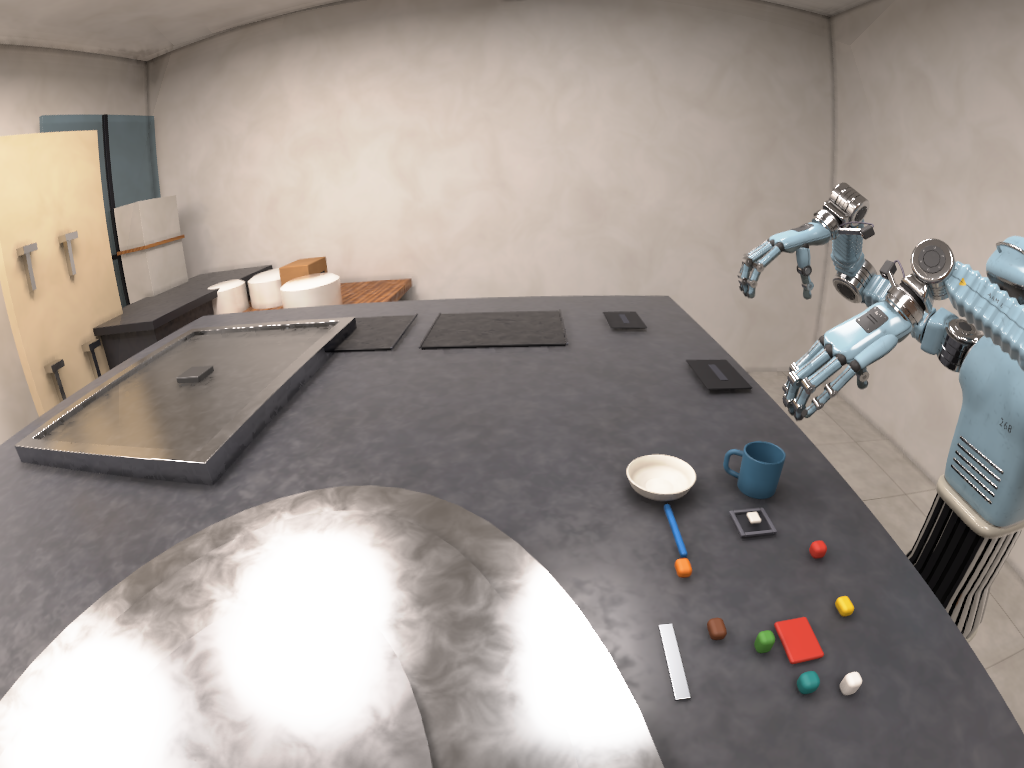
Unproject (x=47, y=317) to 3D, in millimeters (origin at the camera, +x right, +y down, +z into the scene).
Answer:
(-2516, -360, 1868)

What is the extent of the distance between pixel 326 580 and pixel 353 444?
0.51 metres

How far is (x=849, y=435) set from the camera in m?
2.79

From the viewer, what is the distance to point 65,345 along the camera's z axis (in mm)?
2018

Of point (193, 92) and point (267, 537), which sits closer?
point (267, 537)

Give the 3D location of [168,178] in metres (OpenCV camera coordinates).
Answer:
(-2.890, -1.729, 3.275)

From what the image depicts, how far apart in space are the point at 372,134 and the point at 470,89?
0.77 meters

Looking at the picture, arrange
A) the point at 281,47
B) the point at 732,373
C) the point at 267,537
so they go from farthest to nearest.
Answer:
the point at 281,47, the point at 732,373, the point at 267,537

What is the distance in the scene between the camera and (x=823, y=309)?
3533mm

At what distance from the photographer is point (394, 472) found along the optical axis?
102.4 centimetres

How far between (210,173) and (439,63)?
2.02m

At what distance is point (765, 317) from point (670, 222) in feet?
3.66

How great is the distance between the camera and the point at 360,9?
2.79 meters

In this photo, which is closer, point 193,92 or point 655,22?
point 655,22

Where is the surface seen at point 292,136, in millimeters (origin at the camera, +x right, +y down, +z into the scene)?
(-1639, -1848, 3179)

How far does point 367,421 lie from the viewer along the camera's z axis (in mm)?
1240

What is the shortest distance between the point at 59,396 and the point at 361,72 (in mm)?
2887

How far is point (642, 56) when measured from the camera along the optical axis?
289.7cm

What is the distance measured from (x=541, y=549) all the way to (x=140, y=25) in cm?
400.9

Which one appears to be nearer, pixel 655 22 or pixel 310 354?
pixel 310 354

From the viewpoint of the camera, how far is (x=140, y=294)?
2923 millimetres

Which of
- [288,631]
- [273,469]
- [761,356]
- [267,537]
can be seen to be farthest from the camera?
[761,356]

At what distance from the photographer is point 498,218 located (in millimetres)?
3423
